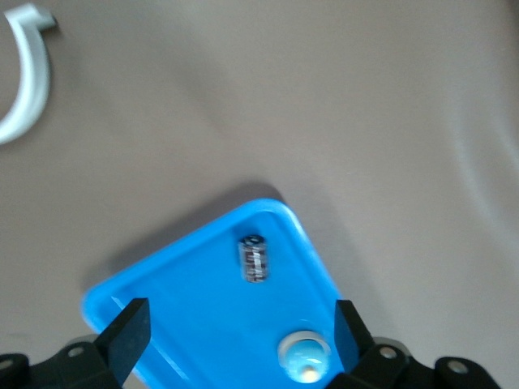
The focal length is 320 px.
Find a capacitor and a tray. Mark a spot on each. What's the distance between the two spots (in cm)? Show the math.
Capacitor: pixel (254, 258), depth ≈ 34.1 cm
Tray: pixel (170, 315), depth ≈ 38.7 cm
Offset in the image plane ≈ 13.2 cm
Depth offset = 38.7 - 34.1 = 4.6 cm
Straight-line distance = sqrt(offset in the image plane^2 + depth offset^2) = sqrt(13.2^2 + 4.6^2) = 14.0 cm
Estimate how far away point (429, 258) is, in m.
0.395
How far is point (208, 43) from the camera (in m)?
0.299
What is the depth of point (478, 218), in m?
0.382
